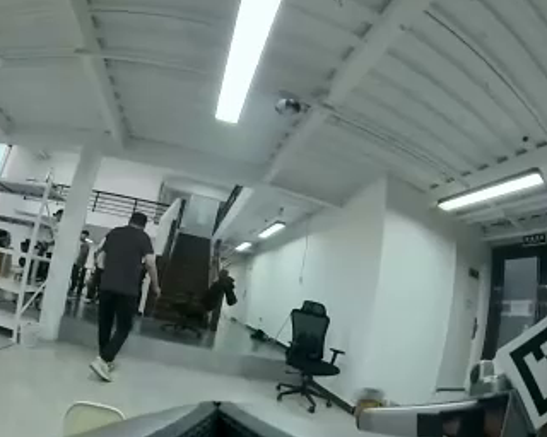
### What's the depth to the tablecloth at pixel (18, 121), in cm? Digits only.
no tablecloth visible

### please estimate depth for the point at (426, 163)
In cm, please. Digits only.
287

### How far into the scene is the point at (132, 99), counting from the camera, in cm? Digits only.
249

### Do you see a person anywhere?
yep

